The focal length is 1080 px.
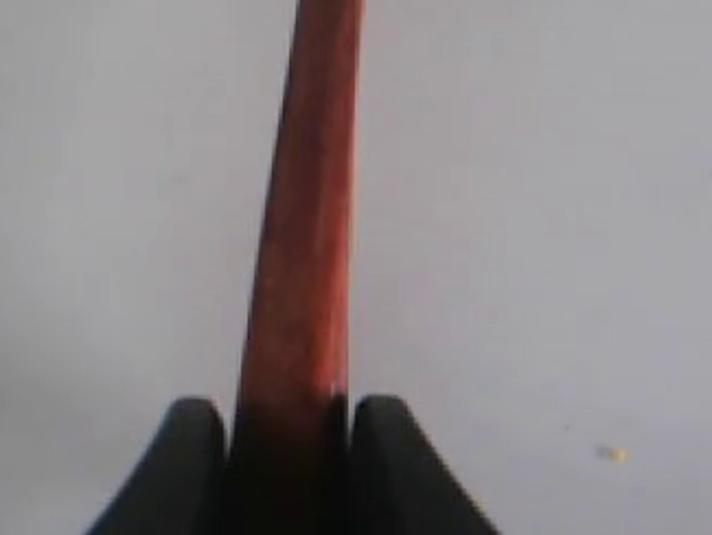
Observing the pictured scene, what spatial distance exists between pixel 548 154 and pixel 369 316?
33 mm

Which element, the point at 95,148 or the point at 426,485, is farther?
the point at 95,148

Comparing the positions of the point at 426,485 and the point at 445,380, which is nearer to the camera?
the point at 426,485

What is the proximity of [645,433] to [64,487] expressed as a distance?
7.8 centimetres

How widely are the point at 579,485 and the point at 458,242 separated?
0.118 ft

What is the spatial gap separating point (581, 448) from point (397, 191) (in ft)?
0.138

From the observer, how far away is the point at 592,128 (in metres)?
0.149

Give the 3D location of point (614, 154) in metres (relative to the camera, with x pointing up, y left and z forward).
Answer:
(0.016, -0.035, 0.149)

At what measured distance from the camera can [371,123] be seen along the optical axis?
14.8 centimetres

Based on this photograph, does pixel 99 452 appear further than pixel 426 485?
Yes

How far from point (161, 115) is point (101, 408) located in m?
0.041

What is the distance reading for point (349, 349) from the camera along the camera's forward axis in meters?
0.148

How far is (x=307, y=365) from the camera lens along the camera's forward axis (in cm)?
10.6

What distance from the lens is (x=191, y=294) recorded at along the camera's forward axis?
14.8cm

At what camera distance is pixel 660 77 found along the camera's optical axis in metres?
0.150

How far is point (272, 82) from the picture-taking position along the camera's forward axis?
0.148m

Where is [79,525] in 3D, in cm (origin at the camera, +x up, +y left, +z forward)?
(-3.5, 3.7, 14.7)

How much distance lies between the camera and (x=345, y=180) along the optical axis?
0.367 ft

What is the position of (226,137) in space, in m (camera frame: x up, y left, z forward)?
(0.018, 0.018, 0.148)

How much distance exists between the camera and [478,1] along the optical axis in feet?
0.489

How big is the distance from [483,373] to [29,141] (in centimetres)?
7.0
